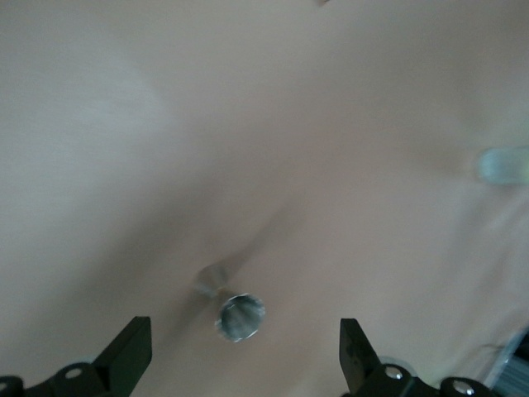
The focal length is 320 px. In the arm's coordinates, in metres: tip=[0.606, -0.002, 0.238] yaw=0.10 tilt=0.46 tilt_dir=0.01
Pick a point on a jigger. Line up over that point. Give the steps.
Jigger: at (241, 310)
Where the gripper would land: (167, 232)
Error right in the picture ≈ 0.051 m
Error up in the picture ≈ -0.065 m
Picture right, in the arm's axes = (cos(yaw), sin(yaw)) = (cos(0.10), sin(0.10)) = (0.995, 0.100)
Picture up, in the arm's axes = (-sin(yaw), cos(yaw)) = (-0.100, 0.995)
Move = error right · picture right + error up · picture up = 0.051 · (0.995, 0.100) + (-0.065) · (-0.100, 0.995) = (0.057, -0.060) m
Goal = tip + move = (0.606, -0.002) + (0.057, -0.060) = (0.663, -0.062) m
Distance to move = √(0.057² + (-0.060)²) = 0.083 m
Lined up to begin with (within 0.02 m)? 0.083 ≥ 0.02, so no
